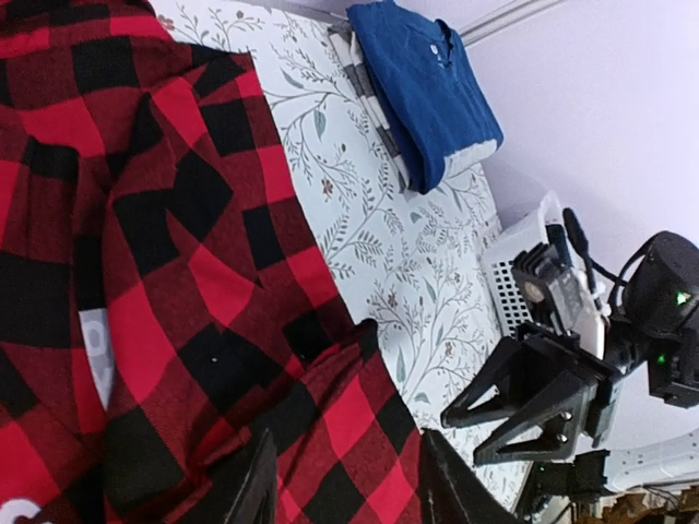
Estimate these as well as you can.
<question>If you measured straight from point (415, 38) to point (386, 20) with a ruler, what would you get?</question>
<answer>Straight-line distance, point (415, 38) to point (386, 20): 5.2 cm.</answer>
<question>What's the spatial distance between point (628, 73) and point (374, 504)?</question>
<answer>The actual distance between point (628, 73) and point (374, 504) is close to 69.0 cm.</answer>
<question>Estimate the distance from the camera to point (283, 40).</question>
<answer>Point (283, 40) lies at roughly 29.6 cm from the camera.</answer>
<question>Taking depth into account, what's the distance between point (252, 245) and point (283, 40)?</question>
<answer>The estimated distance from point (283, 40) to point (252, 245) is 20.4 cm.</answer>
<question>Distance of point (415, 38) from the lens?</question>
<answer>Relative to the camera, point (415, 38) sits at a depth of 36.6 cm.</answer>
<question>between point (291, 18) and point (374, 504) which is further from camera</question>
<answer>Of point (291, 18) and point (374, 504), the one sitting further away is point (291, 18).</answer>
